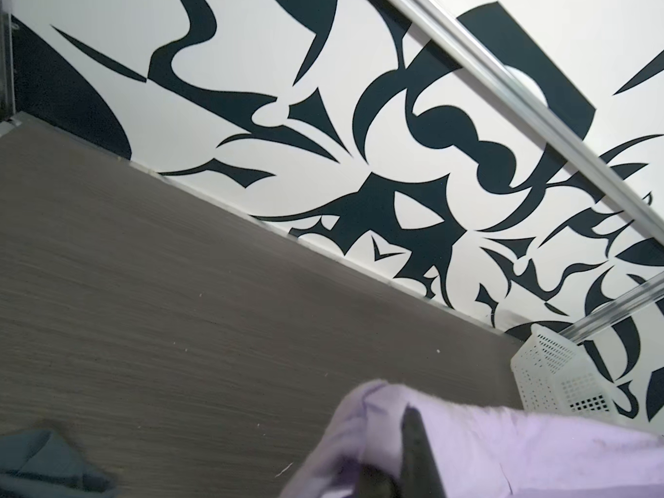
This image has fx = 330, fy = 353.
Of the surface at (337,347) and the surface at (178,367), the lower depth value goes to the surface at (178,367).
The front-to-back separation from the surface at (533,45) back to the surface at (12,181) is 70 mm.
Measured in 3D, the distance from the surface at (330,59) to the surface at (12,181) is 405 mm.
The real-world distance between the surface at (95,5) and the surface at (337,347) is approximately 519 mm.
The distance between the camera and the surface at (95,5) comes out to 453 mm.
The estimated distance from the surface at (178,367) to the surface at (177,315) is 64 mm.
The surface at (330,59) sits 454 mm from the camera.
